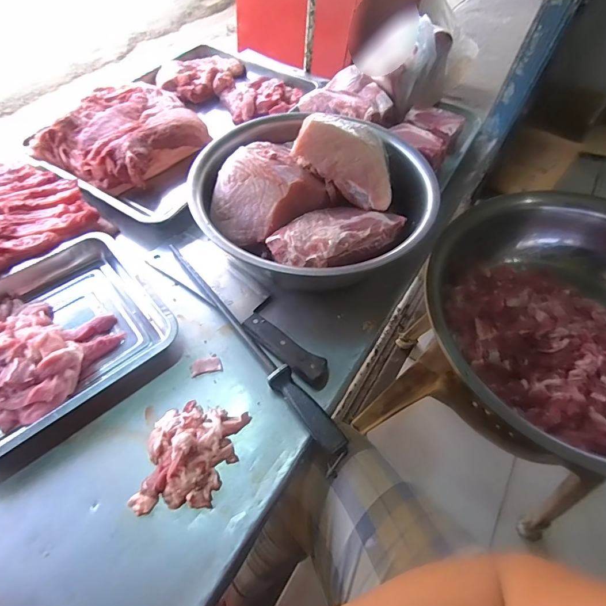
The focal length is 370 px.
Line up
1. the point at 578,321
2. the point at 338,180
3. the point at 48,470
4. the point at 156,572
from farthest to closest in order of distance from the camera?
the point at 578,321 → the point at 338,180 → the point at 48,470 → the point at 156,572

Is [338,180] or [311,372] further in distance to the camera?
[338,180]

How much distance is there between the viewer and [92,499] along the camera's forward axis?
422 millimetres

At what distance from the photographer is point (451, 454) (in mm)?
1108

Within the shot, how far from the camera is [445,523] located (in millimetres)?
473

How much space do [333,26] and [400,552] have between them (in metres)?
1.76

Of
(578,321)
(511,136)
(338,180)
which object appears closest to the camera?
(338,180)

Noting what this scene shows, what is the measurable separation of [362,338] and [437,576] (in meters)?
0.31

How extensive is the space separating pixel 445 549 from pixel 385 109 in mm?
767

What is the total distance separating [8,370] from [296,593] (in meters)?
0.84

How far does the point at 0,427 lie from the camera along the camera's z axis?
1.490 feet

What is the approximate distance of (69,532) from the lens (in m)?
0.40

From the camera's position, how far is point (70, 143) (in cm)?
68.9

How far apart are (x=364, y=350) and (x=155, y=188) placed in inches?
20.21

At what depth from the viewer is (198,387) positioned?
0.50 m

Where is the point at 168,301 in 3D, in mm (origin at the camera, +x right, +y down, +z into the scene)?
(-211, -3, 578)

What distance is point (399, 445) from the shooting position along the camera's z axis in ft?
3.75

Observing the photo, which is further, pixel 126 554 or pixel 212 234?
pixel 212 234

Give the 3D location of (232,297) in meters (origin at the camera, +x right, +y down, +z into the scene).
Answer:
(-0.111, -0.010, 0.580)

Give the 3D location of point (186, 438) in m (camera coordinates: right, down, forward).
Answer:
(-0.136, 0.157, 0.435)

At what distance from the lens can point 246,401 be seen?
49.7 centimetres

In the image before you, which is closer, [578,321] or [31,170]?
[31,170]

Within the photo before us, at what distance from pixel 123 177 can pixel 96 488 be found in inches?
20.15
